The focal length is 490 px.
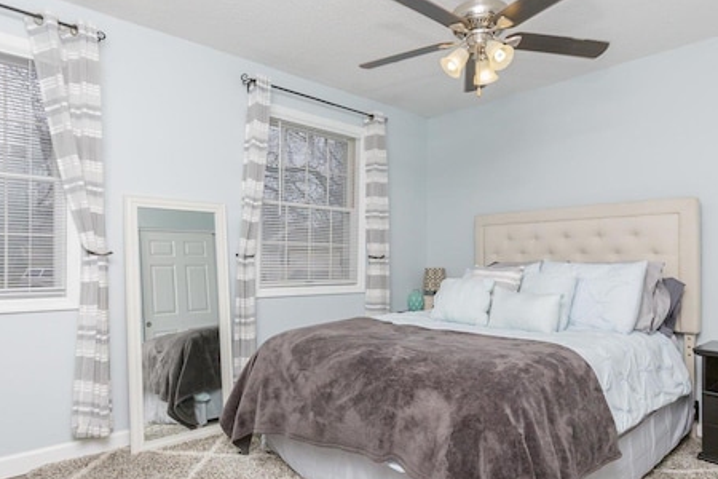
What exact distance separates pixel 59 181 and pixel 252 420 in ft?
5.89

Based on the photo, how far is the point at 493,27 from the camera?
86.3 inches

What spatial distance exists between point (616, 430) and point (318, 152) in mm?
3082

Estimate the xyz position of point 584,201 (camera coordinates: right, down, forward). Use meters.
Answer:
(1.76, -0.29, 3.79)

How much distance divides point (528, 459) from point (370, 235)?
2942mm

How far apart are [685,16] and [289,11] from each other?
2.36 m

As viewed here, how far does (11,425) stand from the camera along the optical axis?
8.74 feet

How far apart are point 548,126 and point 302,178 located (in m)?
2.09

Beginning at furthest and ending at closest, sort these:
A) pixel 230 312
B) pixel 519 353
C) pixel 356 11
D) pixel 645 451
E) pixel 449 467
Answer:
pixel 230 312 > pixel 356 11 > pixel 645 451 > pixel 519 353 > pixel 449 467

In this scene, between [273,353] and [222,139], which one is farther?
[222,139]

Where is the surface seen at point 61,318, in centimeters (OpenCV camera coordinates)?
(-171, 46, 284)

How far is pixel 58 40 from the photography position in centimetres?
281

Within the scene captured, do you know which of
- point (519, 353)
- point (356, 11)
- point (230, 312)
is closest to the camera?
point (519, 353)

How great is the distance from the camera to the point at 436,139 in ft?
16.3

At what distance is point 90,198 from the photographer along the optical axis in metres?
2.91

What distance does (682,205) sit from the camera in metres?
3.17

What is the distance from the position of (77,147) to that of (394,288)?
2885 millimetres

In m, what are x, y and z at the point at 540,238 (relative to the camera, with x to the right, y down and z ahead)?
(1.46, 0.00, 3.91)

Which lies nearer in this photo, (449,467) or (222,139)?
(449,467)

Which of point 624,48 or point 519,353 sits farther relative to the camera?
point 624,48

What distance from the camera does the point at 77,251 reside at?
2.92 meters

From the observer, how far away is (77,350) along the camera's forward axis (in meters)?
2.84

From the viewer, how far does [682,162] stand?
330 cm
